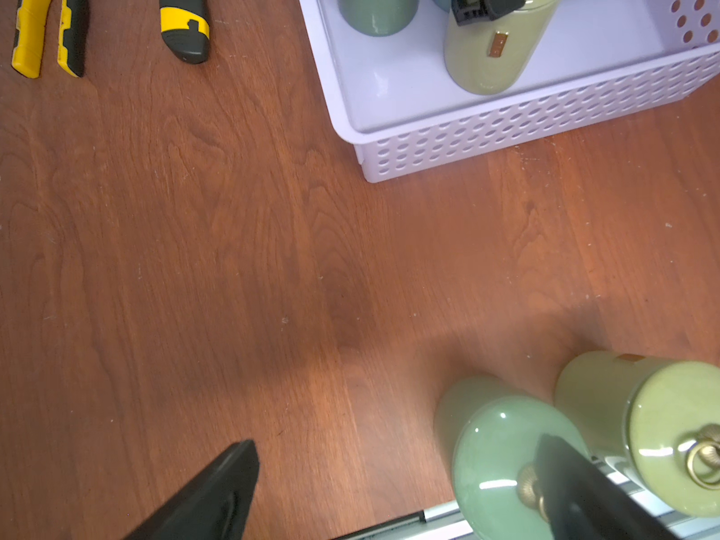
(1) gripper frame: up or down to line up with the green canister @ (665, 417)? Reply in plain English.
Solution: It's down in the gripper's frame.
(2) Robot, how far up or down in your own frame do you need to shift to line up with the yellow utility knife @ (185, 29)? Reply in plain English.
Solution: A correction of 149 millimeters up.
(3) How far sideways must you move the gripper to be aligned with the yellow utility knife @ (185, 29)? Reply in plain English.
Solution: Just about 189 millimeters to the left.
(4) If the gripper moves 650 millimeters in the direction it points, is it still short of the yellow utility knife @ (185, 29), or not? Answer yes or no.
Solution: No
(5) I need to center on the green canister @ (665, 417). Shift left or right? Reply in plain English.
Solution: For the green canister @ (665, 417), it's right.
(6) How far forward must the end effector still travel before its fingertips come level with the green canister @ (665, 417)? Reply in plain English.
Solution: Estimated 54 millimeters.
